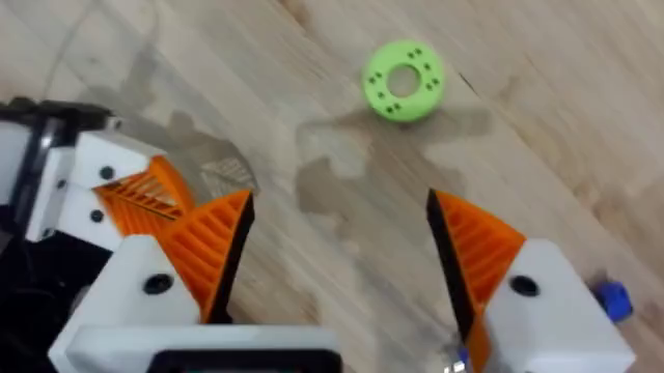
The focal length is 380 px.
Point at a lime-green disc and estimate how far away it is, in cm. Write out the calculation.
Pixel: (409, 53)
Edge pixels: (363, 81), (444, 81)
Size in the image = 444 - 363 = 81 px
Real size ≈ 8.8 cm
Depth = focal length × real size / size in the image = 380 × 8.8 / 81 = 41.3 cm
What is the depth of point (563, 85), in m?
0.43
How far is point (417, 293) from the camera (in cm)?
47.5
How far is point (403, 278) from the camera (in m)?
0.47
